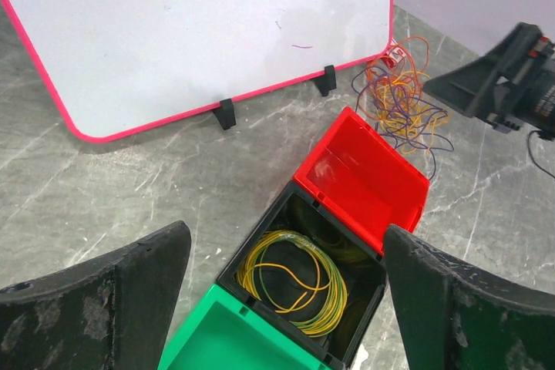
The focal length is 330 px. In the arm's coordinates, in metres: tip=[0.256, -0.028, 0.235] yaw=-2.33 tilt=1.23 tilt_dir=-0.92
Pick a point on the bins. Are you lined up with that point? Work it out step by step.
Bins: pixel (285, 247)
Going straight down, the gripper lands at: (201, 263)
Offset right in the picture ≈ 0.093 m
Offset up in the picture ≈ 0.023 m
Picture right, in the arm's axes = (cos(yaw), sin(yaw)) = (cos(-2.33), sin(-2.33)) = (-0.688, -0.725)
Picture up, in the arm's axes = (-sin(yaw), cos(yaw)) = (0.725, -0.688)
Move = offset right × picture right + offset up × picture up = 0.093 × (-0.688, -0.725) + 0.023 × (0.725, -0.688) = (-0.047, -0.083) m
Goal = tip + move = (0.256, -0.028) + (-0.047, -0.083) = (0.209, -0.111) m
Length of the move = √((-0.047)² + (-0.083)²) = 0.095 m
Lined up (within 0.02 m)? 0.095 ≥ 0.02, so no
